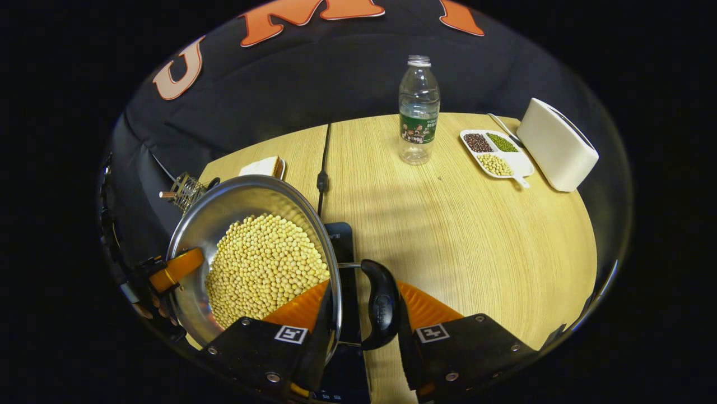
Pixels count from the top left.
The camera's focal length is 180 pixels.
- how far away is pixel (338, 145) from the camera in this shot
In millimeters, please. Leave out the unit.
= 385
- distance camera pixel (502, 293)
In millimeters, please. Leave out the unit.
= 176
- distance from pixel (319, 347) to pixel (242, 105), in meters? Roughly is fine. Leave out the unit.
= 0.64
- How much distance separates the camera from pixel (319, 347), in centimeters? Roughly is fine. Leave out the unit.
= 7
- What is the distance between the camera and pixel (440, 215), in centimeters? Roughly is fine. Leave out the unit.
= 25
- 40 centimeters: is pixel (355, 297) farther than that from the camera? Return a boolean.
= False
